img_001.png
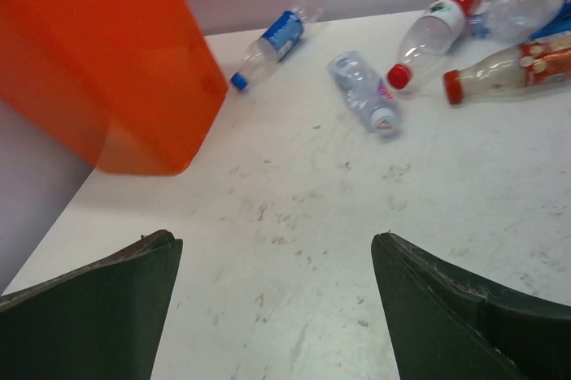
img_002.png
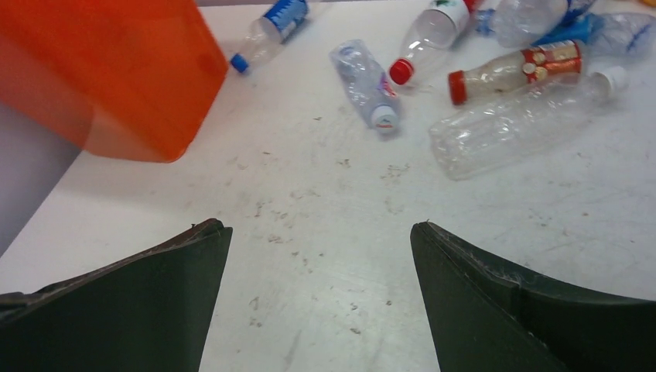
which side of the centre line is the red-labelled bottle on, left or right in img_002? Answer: right
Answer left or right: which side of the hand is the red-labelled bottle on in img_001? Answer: right
